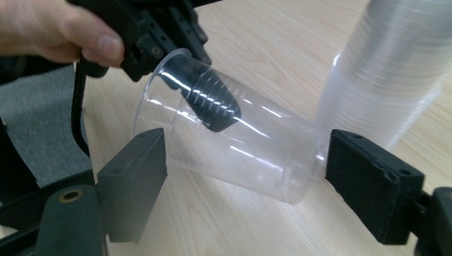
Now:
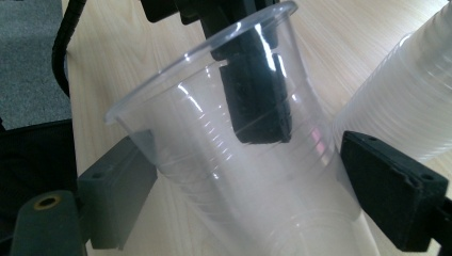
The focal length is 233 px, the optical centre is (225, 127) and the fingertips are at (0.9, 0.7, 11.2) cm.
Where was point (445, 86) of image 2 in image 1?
[375, 91]
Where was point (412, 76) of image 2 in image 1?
[345, 86]
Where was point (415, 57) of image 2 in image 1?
[345, 70]
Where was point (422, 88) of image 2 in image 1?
[357, 93]
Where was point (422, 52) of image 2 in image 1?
[348, 67]
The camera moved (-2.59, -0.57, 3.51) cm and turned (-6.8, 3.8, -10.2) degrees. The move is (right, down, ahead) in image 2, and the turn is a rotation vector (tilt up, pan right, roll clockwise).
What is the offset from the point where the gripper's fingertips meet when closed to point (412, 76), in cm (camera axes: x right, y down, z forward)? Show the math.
In image 1: (345, 86)
Lens distortion: small
With the camera's turn undone = (345, 86) rotated by (6.8, -3.8, 10.2) degrees = (336, 79)
Parallax in x = 336 - 412 = -76 px
Pixels from centre = 336 - 225 = 111 px
Depth = (focal length * move right - pixels from centre * move ahead) / parallax = (233 * (-2.59) - 111 * 3.51) / (-76) = (-603.47 - 389.61) / (-76) = -993.08 / (-76) = 13.1 cm
Right of the camera = (x - centre x) * depth / focal length = (412 - 225) * 13.1 / 233 = 10.5 cm
Down from the camera = (y - centre y) * depth / focal length = (76 - 127) * 13.1 / 233 = -2.9 cm
Offset = (right, down, depth) - fingertips = (10.5, -2.9, 13.1) - (0.9, 0.7, 11.2) = (9.6, -3.6, 1.9) cm
If I closed now, would that point be between the fingertips? no
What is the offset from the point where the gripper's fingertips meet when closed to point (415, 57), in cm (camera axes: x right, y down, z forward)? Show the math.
In image 1: (345, 70)
Lens distortion: small
With the camera's turn undone = (345, 70) rotated by (6.8, -3.8, 10.2) degrees = (340, 63)
Parallax in x = 340 - 415 = -75 px
Pixels from centre = 340 - 225 = 115 px
Depth = (focal length * move right - pixels from centre * move ahead) / parallax = (233 * (-2.59) - 115 * 3.51) / (-75) = (-603.47 - 403.65) / (-75) = -1007.12 / (-75) = 13.4 cm
Right of the camera = (x - centre x) * depth / focal length = (415 - 225) * 13.4 / 233 = 10.9 cm
Down from the camera = (y - centre y) * depth / focal length = (57 - 127) * 13.4 / 233 = -4.0 cm
Offset = (right, down, depth) - fingertips = (10.9, -4.0, 13.4) - (0.9, 0.7, 11.2) = (10.0, -4.7, 2.2) cm
If I closed now, would that point be between the fingertips? no
